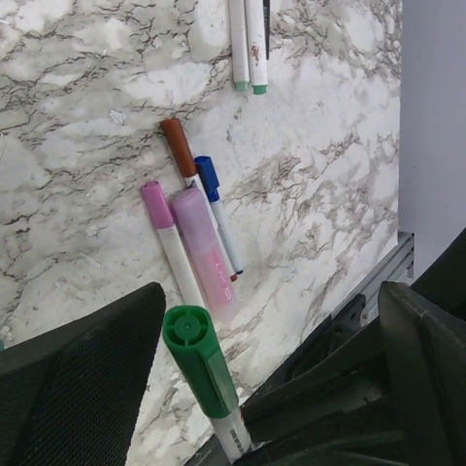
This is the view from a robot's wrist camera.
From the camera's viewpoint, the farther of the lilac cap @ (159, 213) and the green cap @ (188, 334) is the lilac cap.
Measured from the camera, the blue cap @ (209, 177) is 30.1 cm away.
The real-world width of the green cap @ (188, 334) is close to 1.1 cm.
